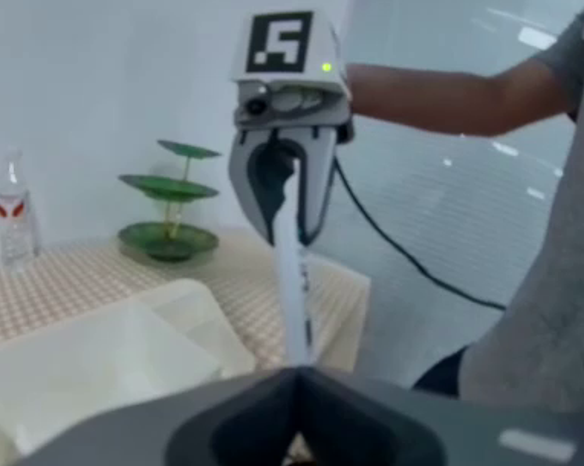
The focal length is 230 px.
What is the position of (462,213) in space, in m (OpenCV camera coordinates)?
(0.520, -0.069, 0.613)

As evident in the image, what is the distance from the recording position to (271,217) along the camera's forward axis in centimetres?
20.1

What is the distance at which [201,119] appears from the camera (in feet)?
2.232

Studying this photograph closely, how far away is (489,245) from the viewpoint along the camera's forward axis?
581mm

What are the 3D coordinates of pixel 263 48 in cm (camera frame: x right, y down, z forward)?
(-2.2, -14.7, 15.8)

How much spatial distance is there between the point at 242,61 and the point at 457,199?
2.321 ft

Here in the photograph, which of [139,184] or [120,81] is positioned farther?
[120,81]

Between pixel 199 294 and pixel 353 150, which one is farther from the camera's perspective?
pixel 353 150

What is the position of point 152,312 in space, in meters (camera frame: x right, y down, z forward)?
(-0.124, 0.068, 0.178)

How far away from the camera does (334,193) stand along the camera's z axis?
78.7 centimetres

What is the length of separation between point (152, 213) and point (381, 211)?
0.716 metres

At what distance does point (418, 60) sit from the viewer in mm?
616

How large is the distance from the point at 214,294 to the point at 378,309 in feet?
1.906

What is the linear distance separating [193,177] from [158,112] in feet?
0.764

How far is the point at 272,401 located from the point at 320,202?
5.65 inches

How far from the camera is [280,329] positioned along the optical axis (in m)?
0.363

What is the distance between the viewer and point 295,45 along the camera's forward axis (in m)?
0.150

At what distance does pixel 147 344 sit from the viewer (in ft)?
0.603

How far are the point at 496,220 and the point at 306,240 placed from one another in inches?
28.25

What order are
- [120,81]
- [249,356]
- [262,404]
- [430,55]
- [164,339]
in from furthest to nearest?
[430,55], [120,81], [249,356], [164,339], [262,404]

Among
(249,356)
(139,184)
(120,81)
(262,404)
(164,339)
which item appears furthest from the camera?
(120,81)

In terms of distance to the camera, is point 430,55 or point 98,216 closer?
point 98,216

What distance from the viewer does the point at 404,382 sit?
0.722 m
